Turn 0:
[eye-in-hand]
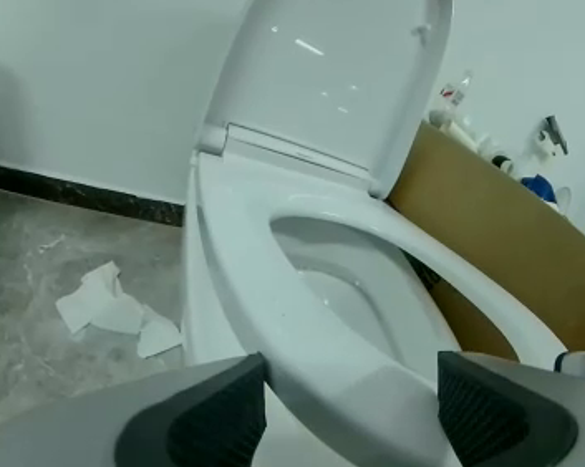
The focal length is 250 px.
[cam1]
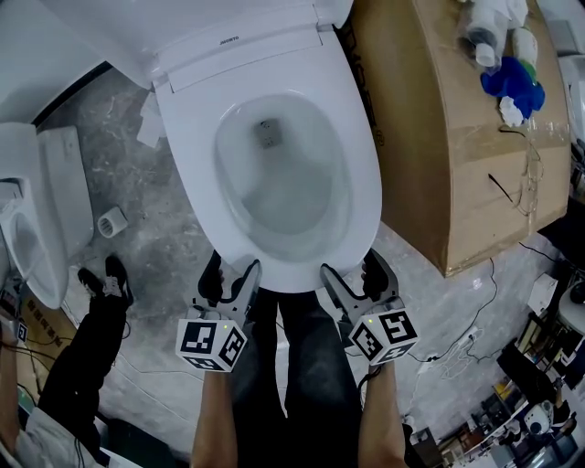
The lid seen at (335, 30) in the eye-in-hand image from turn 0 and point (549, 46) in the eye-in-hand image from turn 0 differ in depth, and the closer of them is the lid seen at (335, 30) in the eye-in-hand image from turn 0.
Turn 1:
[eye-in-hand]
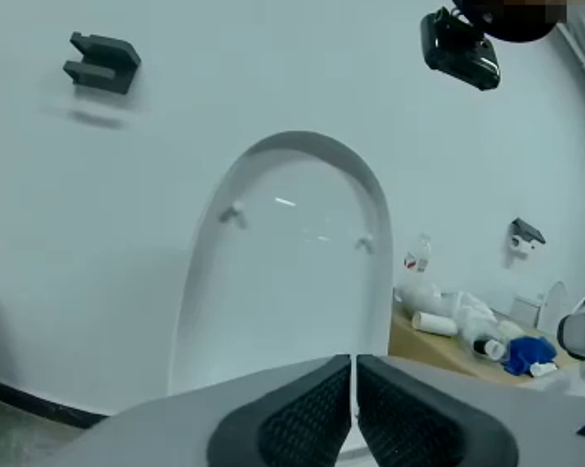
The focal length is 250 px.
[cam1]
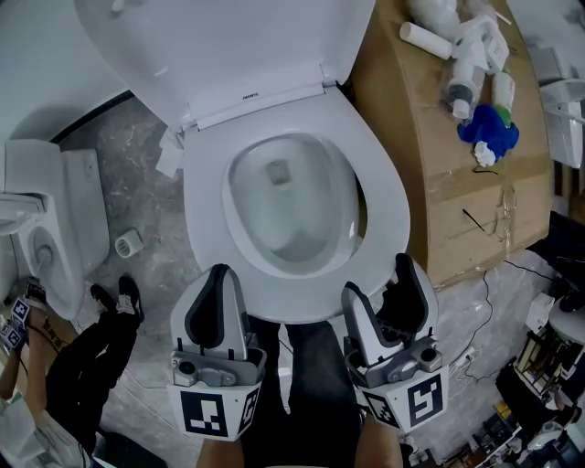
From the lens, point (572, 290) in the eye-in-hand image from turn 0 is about 0.188 metres away.
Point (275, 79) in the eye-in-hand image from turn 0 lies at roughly 0.382 metres from the camera.
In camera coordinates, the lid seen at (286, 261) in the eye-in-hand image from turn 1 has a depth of 0.433 metres.
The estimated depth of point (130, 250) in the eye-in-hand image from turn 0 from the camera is 0.749 metres.
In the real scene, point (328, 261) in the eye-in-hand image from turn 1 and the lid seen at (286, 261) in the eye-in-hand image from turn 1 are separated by 0.083 metres, point to point.
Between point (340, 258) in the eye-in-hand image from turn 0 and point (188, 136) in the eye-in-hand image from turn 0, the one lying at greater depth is point (188, 136) in the eye-in-hand image from turn 0.
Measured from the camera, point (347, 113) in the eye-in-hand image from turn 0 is 0.444 metres away.
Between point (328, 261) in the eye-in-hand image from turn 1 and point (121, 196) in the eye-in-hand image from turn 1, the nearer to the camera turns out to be point (328, 261) in the eye-in-hand image from turn 1.
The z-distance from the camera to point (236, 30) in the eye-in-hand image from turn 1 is 0.575 metres.
